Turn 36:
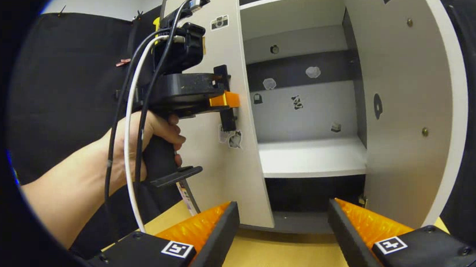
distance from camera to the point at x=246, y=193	0.434 m
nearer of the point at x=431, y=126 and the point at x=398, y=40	The point at x=431, y=126
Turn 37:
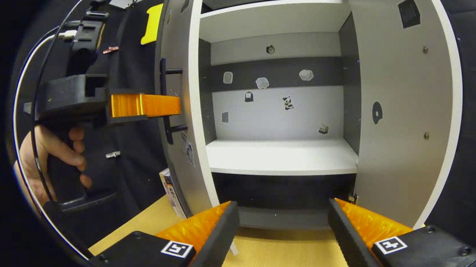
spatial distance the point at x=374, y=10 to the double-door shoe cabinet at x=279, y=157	0.463 m
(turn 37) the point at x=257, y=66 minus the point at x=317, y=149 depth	0.123 m
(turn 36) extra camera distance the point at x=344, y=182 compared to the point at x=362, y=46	0.352 m
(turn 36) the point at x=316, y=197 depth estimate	0.552 m
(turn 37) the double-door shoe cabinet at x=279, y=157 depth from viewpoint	0.509 m
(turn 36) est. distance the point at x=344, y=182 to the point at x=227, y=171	0.447 m
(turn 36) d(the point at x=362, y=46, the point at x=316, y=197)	0.536 m
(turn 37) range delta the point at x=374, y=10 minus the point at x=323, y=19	-0.249 m
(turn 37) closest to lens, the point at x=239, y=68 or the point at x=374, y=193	The point at x=374, y=193
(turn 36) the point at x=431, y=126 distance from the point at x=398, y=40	0.096 m
